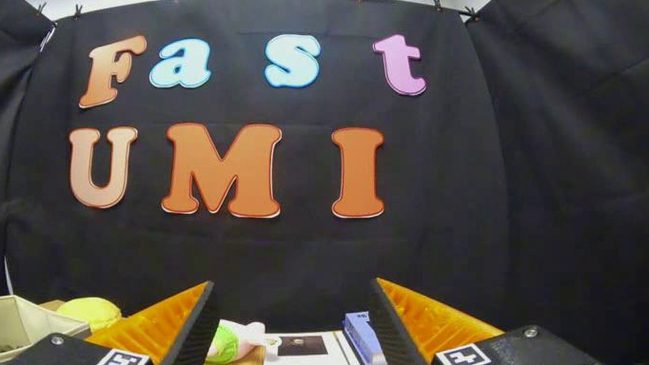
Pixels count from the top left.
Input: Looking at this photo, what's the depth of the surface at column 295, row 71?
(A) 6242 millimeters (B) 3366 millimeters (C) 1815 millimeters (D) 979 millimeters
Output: (D)
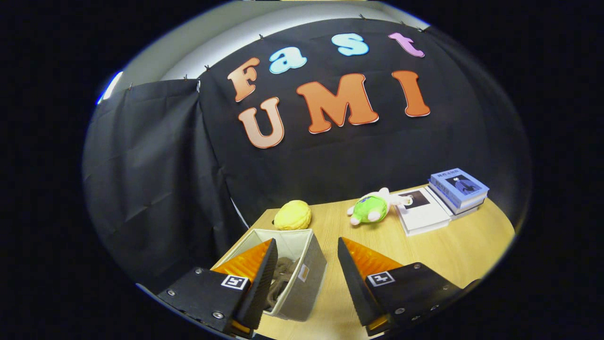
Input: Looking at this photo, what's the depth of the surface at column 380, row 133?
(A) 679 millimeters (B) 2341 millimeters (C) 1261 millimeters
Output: (A)
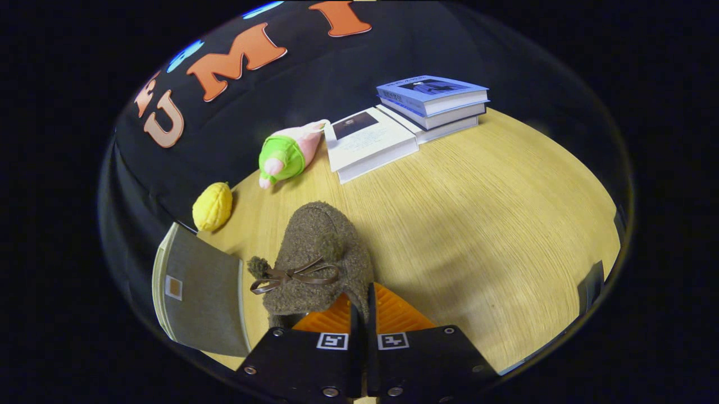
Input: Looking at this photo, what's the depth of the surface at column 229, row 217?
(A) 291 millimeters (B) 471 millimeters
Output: (B)
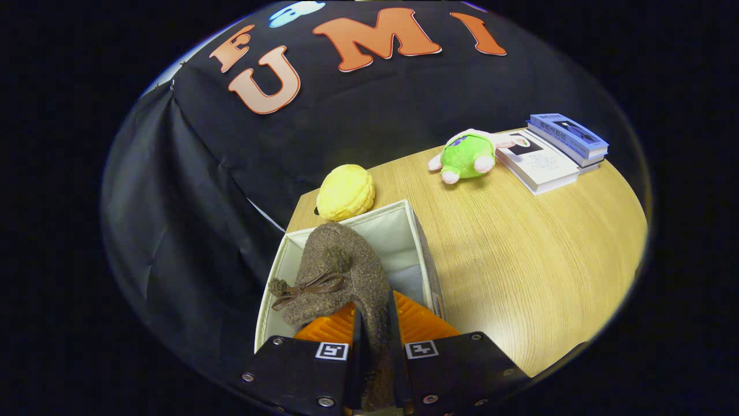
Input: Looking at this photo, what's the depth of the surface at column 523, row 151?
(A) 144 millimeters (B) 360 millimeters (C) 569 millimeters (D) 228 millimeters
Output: (B)
